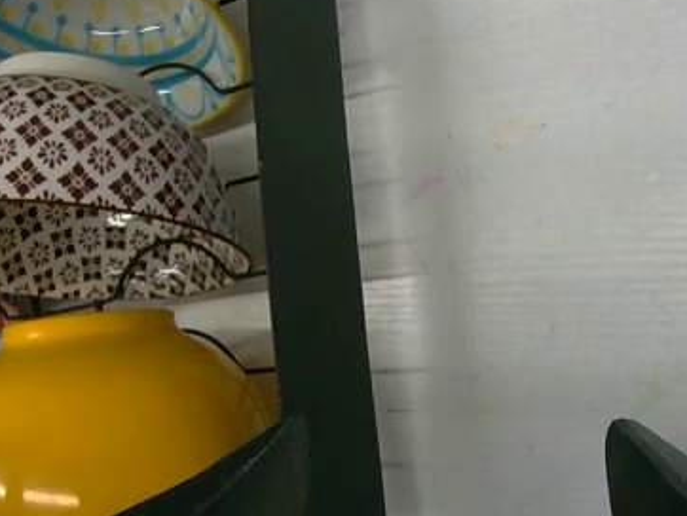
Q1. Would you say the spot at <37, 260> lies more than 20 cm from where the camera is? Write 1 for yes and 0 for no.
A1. 1

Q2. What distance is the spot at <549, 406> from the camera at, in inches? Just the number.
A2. 9.5

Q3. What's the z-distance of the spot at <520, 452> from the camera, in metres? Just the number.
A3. 0.246

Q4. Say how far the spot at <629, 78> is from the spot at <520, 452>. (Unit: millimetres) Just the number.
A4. 130

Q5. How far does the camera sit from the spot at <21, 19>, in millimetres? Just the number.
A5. 313

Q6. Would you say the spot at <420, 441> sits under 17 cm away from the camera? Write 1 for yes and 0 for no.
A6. 0

